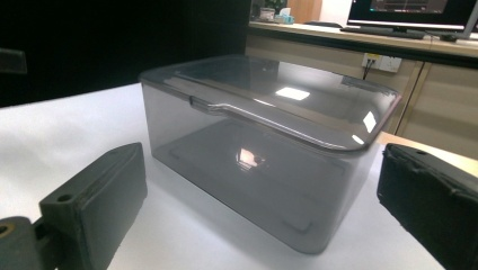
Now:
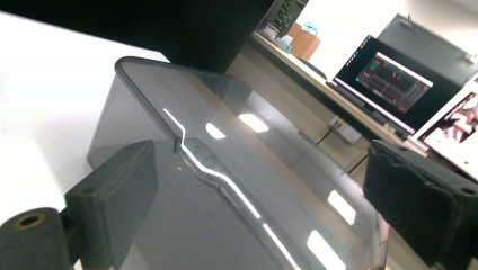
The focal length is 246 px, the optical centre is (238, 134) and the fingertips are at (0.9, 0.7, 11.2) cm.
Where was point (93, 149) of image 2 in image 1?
[154, 149]
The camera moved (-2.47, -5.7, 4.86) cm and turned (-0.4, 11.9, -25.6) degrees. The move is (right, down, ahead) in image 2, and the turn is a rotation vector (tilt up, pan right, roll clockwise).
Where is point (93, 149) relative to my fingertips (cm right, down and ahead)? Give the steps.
In image 1: (154, 149)
Lens distortion: small
With the camera's turn undone = (154, 149) rotated by (0.4, -11.9, 25.6) degrees = (96, 95)
Disparity in y = 95 − 149 = -54 px
Pixels from centre = 95 − 134 = -39 px
Depth = (focal length × move down − pixels from centre × move ahead) ÷ disparity = (246 × (-5.7) − (-39) × 4.86) ÷ (-54) = (-1402.2 − (-189.54)) ÷ (-54) = -1212.66 ÷ (-54) = 22.5 cm
Right of the camera ≈ -13.5 cm
Down from the camera ≈ 1.3 cm
Offset = (right, down, depth) − fingertips = (-13.5, 1.3, 22.5) − (0.9, 0.7, 11.2) = (-14.4, 0.6, 11.3) cm
Between the fingers? no
